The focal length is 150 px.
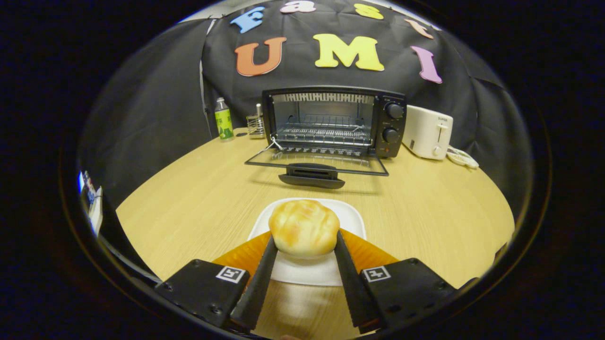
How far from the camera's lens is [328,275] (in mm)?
122

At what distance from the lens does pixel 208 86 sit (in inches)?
24.80

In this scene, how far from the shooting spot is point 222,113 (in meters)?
0.467

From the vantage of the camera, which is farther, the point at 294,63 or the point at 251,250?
the point at 294,63

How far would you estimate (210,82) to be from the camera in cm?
61.0

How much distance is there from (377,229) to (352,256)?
113 millimetres

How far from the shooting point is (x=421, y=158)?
356mm

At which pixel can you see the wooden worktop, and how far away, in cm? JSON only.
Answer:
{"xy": [198, 203], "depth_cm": 23.4}

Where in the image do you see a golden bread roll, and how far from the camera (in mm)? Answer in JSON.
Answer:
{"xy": [303, 227], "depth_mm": 118}

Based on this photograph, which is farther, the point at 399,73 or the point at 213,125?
the point at 213,125

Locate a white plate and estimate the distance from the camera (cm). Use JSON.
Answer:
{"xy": [352, 218], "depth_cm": 19.8}

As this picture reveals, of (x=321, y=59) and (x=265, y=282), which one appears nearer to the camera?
(x=265, y=282)

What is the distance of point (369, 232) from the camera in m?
0.179

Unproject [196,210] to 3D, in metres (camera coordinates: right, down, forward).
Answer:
(-0.202, 0.082, 0.215)

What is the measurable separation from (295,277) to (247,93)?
872 millimetres

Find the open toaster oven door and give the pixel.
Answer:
[315, 163]

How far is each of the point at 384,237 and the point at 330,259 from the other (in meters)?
0.083

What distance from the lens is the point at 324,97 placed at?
30.0cm

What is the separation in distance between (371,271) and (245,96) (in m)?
0.893

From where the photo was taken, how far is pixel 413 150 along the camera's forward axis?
0.375 metres

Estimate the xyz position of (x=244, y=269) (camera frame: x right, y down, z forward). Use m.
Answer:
(-0.041, 0.073, 0.072)
